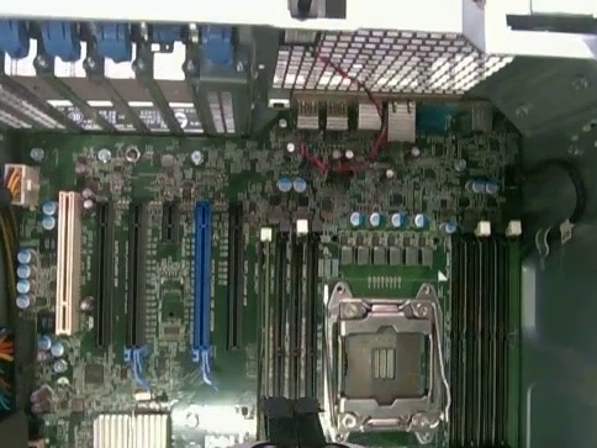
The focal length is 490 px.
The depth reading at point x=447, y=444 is 315 millimeters.
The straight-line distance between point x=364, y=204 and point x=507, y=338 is 127 millimeters.
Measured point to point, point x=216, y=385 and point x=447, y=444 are 154 millimeters apart.
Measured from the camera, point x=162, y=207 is 298 millimeters away.
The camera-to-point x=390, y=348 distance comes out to 312 millimeters.
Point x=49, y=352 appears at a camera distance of 285 millimeters.
